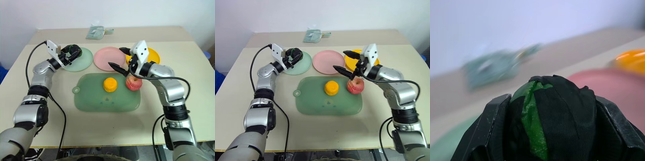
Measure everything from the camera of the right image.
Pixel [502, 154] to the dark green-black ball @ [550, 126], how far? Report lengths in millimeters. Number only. 28
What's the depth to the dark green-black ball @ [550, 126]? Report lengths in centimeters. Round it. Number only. 6
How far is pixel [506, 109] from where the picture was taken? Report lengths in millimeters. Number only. 79
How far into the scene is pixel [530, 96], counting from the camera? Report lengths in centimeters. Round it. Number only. 8
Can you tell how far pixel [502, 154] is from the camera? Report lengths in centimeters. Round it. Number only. 7
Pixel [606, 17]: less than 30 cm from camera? No
